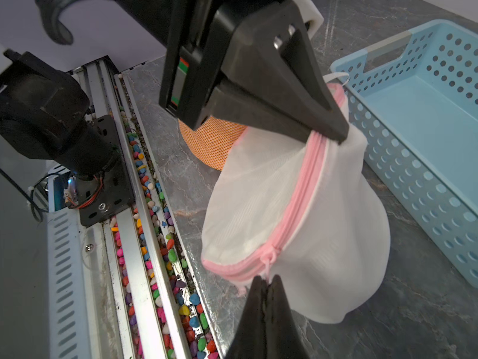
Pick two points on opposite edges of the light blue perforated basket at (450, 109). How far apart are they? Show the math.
Real span ≈ 31.0 cm
Edge pixels: (439, 20), (439, 248)
Apparent span = 248 - 20 = 228 px
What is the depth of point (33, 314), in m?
0.236
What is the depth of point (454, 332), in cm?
19.8
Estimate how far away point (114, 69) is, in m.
0.489
